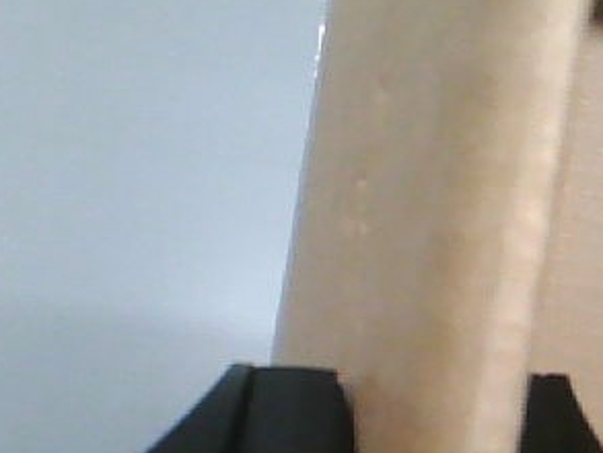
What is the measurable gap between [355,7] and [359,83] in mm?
31

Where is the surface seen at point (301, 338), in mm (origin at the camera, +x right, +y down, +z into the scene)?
(0, 20, 180)

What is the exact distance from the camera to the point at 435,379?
0.084 meters

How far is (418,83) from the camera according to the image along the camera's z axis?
0.108 metres

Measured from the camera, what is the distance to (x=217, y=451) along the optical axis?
9.4 cm

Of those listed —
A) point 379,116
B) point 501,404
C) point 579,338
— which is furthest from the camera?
point 579,338

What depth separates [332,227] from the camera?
160mm

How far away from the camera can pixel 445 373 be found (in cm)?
8.2

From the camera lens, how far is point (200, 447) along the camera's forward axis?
95mm

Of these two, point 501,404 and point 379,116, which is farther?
point 379,116

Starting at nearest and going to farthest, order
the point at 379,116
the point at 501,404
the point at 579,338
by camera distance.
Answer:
the point at 501,404 → the point at 379,116 → the point at 579,338

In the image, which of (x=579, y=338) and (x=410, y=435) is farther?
(x=579, y=338)

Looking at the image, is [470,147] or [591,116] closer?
[470,147]

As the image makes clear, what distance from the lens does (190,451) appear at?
0.309 ft

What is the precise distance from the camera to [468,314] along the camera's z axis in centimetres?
8.2

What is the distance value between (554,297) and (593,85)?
0.235 ft

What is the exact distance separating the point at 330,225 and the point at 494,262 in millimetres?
84

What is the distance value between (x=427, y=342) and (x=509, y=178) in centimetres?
1.6

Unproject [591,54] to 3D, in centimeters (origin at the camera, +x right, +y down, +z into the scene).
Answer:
(9.6, -5.7, 33.2)

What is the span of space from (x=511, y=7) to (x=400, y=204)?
2.9cm

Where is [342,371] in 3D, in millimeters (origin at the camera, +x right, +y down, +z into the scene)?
(5, 17, 117)

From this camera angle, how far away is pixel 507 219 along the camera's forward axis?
81 millimetres
